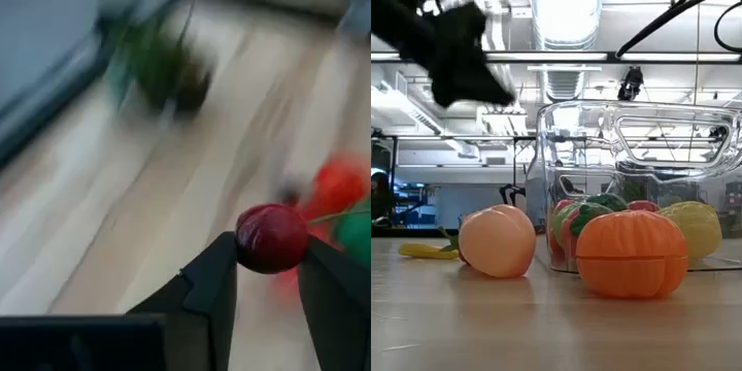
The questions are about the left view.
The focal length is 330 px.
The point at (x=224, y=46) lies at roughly 506 mm from the camera.
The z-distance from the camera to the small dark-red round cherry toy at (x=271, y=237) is 89 mm.
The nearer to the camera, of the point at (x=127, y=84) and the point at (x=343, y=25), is the point at (x=127, y=84).
